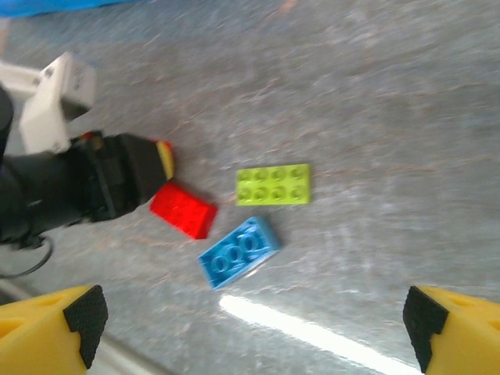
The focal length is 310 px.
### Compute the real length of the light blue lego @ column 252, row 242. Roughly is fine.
About 68 mm.

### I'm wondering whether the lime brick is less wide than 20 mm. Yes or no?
No.

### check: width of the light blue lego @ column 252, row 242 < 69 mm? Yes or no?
Yes.

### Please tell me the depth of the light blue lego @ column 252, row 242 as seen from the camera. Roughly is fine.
About 249 mm.

